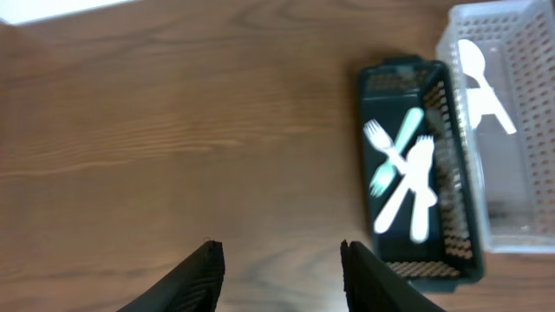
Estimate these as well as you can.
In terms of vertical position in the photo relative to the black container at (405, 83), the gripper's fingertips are further down.
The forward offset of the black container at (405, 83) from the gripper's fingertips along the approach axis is 369 mm.
